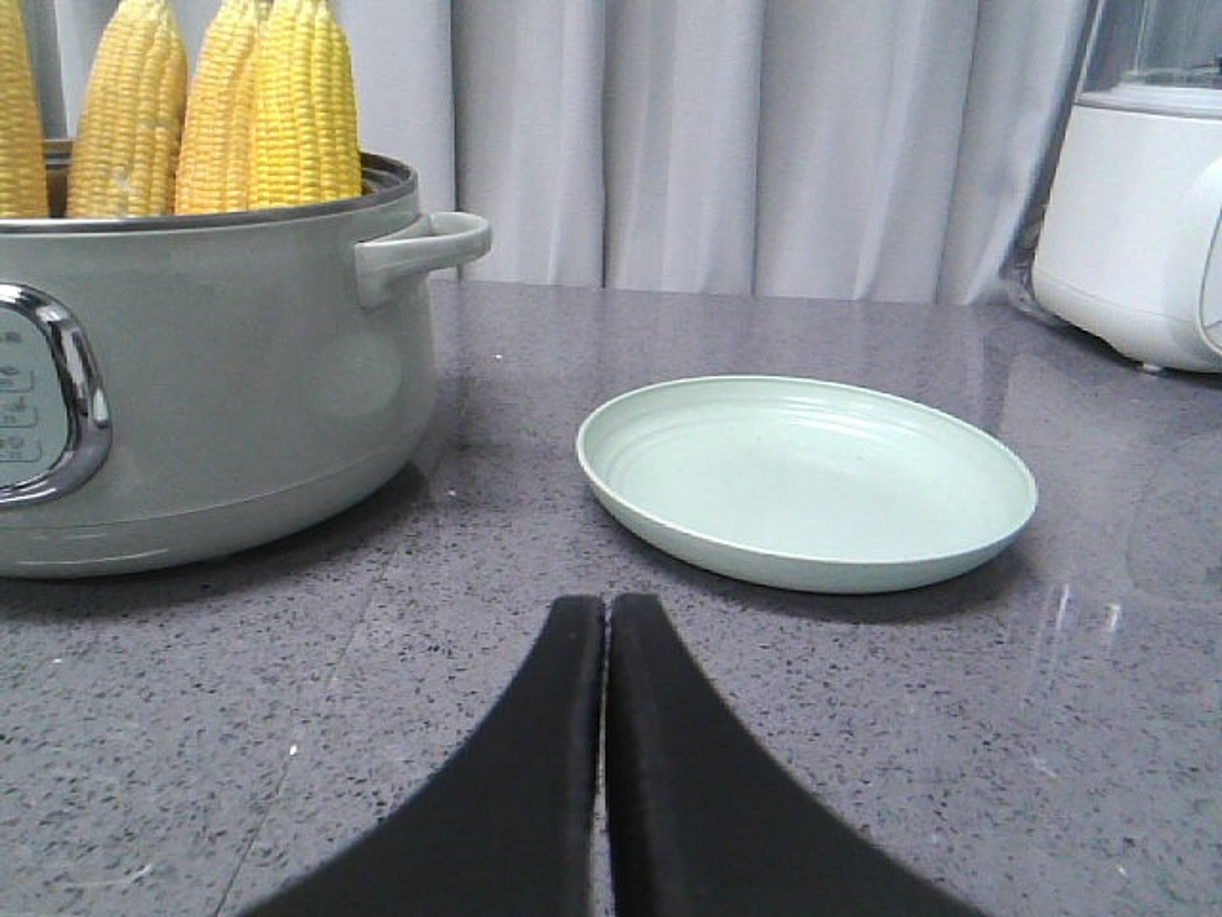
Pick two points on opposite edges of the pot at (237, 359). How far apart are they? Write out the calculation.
Physical size ≈ 12.0 cm
Edge pixels: (211, 215), (270, 540)
Size in pixels = √((270 − 211)² + (540 − 215)²) = 330 px
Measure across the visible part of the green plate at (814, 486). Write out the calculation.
Physical size ≈ 18.6 cm
Edge pixels: (577, 450), (1028, 519)
Size in pixels = √((1028 − 577)² + (519 − 450)²) = 456 px
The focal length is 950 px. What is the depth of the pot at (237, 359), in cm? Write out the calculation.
Depth = focal length × physical size ÷ size in pixels = 950 × 12.0 ÷ 330 = 34.5 cm
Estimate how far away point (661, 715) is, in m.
0.087
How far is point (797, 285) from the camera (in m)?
0.819
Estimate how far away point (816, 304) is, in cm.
79.9
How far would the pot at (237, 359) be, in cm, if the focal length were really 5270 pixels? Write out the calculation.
Depth = focal length × physical size ÷ size in pixels = 5270 × 12.0 ÷ 330 = 191.6 cm
